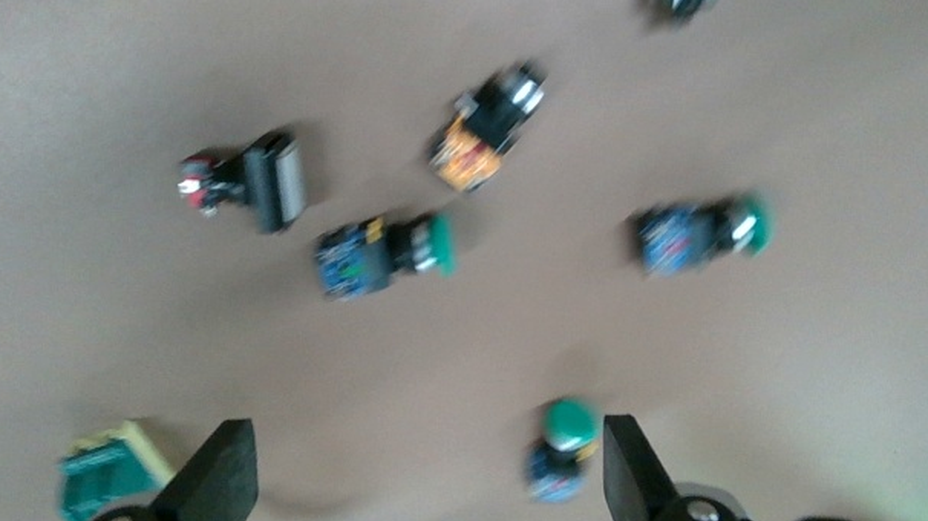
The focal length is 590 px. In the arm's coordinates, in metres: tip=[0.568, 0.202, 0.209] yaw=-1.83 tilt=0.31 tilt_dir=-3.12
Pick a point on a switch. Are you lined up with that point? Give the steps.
Switch: pixel (106, 475)
Spot straight below the gripper: (414, 169)
Offset right in the picture ≈ -0.210 m
Offset up in the picture ≈ -0.187 m
Picture right, in the arm's axes = (cos(yaw), sin(yaw)) = (cos(-1.83), sin(-1.83)) = (-0.256, -0.967)
Picture up, in the arm's axes = (-sin(yaw), cos(yaw)) = (0.967, -0.256)
Move = offset right * picture right + offset up * picture up = -0.210 * (-0.256, -0.967) + (-0.187) * (0.967, -0.256) = (-0.127, 0.251) m
Target = tip + move = (0.568, 0.202) + (-0.127, 0.251) = (0.441, 0.453) m
Length of the move = sqrt((-0.127)^2 + 0.251^2) = 0.281 m
Lined up (within 0.02 m)? 0.281 >= 0.02, so no
